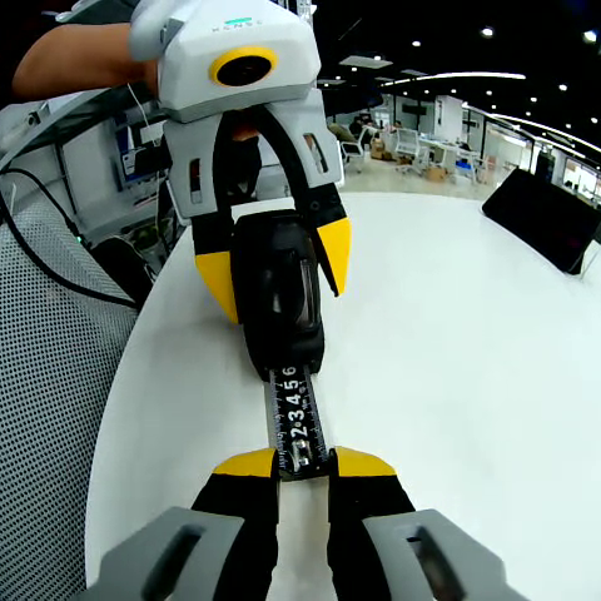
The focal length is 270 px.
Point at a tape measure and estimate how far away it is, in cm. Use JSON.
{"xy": [303, 456], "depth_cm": 11.1}
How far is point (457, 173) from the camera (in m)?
3.405
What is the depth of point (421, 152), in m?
3.274
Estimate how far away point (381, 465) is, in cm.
8.6
